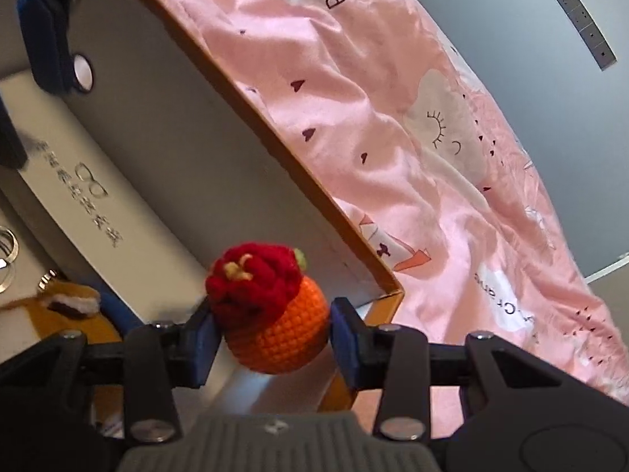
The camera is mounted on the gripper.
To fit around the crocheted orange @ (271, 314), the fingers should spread 3 centimeters.
